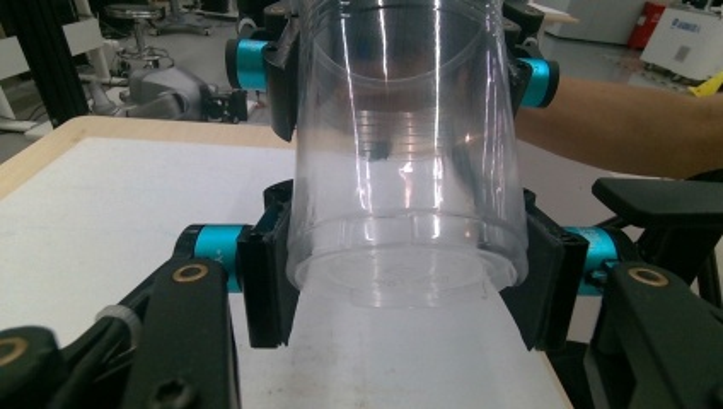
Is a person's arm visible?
Yes, part of a bare arm is visible on the right.
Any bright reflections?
Yes, streaks on the clear plastic.
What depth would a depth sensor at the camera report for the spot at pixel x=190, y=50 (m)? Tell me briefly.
3.14 meters or so.
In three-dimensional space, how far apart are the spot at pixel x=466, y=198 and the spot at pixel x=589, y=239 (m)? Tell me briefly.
My estimate is 0.03 meters.
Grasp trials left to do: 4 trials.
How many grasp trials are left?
4 trials
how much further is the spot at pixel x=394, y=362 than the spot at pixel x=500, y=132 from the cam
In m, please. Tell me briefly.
The gap is 0.19 meters.
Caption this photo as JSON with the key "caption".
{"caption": "A clear plastic cup held between black gripper pads above a white-topped table"}
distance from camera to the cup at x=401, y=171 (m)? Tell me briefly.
Roughly 0.08 meters.
